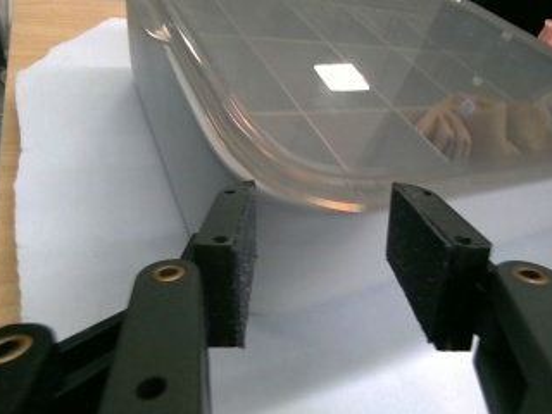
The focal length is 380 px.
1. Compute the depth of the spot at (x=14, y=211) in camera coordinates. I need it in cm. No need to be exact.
Roughly 18 cm.
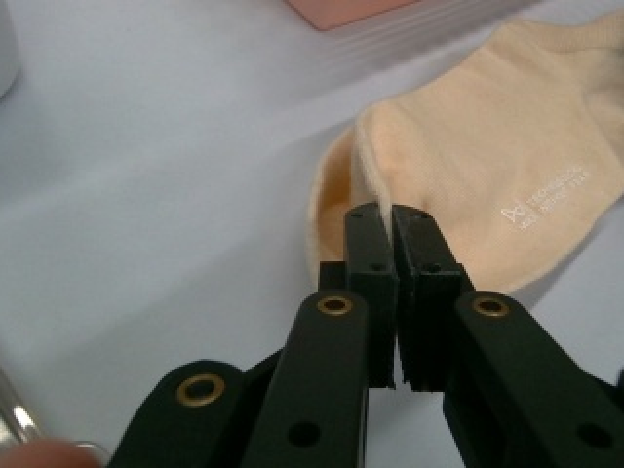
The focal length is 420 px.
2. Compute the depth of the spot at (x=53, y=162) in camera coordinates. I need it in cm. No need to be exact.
Roughly 14 cm.
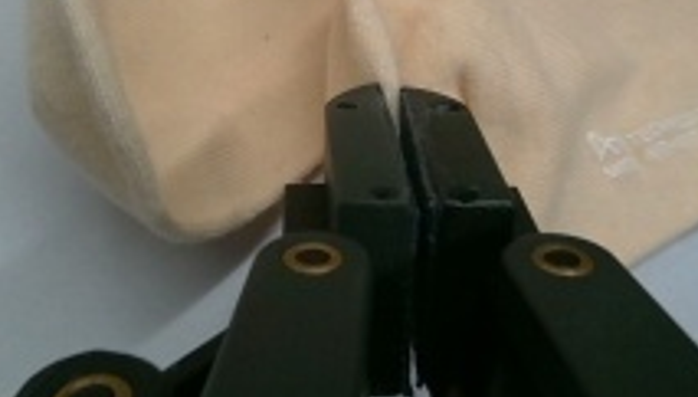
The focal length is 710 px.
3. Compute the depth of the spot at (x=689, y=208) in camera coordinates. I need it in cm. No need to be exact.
Roughly 15 cm.
